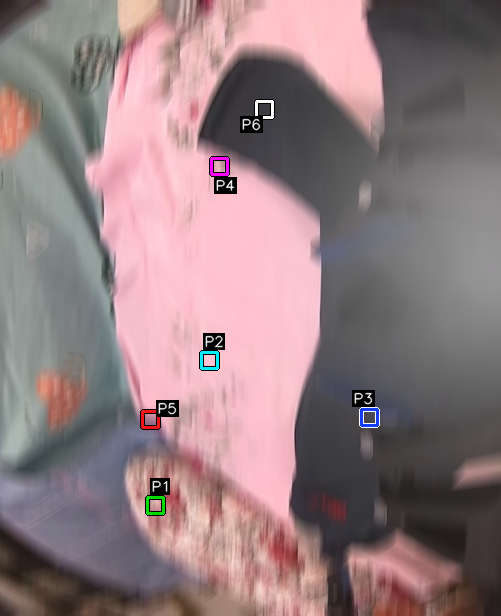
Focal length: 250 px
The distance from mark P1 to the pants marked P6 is 27.8 inches.
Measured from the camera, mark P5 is 20.1 inches away.
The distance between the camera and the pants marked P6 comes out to 6.3 inches.
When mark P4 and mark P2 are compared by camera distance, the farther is mark P2.
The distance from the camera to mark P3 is 2.8 inches.
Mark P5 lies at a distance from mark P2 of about 12.1 inches.
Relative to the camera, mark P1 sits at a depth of 16.4 inches.
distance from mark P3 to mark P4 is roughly 10.4 inches
